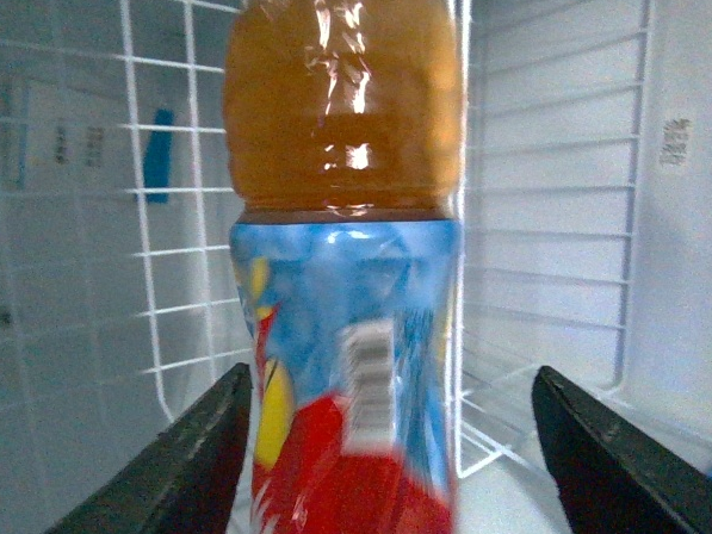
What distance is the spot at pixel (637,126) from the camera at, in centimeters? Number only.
32.4
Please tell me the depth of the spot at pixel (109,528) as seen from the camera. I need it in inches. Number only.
2.4
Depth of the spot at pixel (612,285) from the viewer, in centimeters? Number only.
34.7
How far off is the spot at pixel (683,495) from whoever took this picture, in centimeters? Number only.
6.5
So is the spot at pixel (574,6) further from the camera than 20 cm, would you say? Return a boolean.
true
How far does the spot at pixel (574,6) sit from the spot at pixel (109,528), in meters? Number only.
0.414
